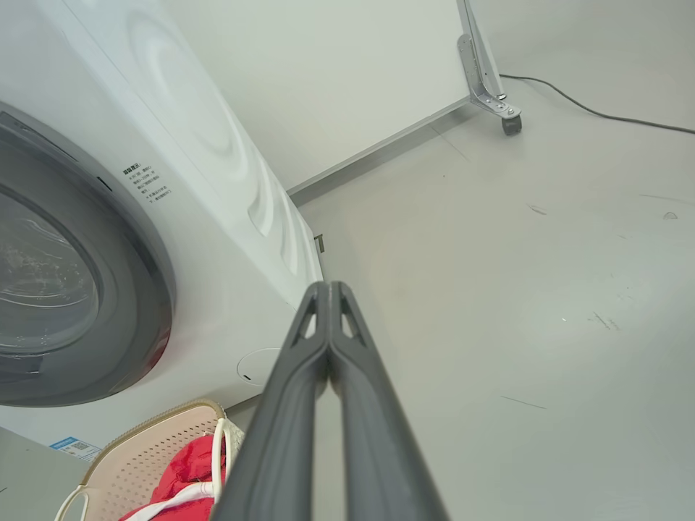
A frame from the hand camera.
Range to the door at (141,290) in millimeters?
417 millimetres
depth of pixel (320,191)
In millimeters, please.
1236 millimetres
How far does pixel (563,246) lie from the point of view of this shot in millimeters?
669 millimetres
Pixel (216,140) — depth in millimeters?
608 millimetres
